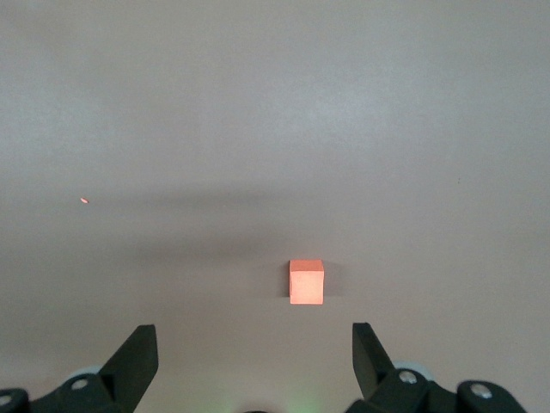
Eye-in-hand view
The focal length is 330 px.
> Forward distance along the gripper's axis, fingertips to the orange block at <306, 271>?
0.416 m.
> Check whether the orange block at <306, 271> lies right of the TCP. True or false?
True.
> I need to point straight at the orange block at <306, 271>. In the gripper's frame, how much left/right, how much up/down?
Right: 0.066 m / down: 0.102 m.
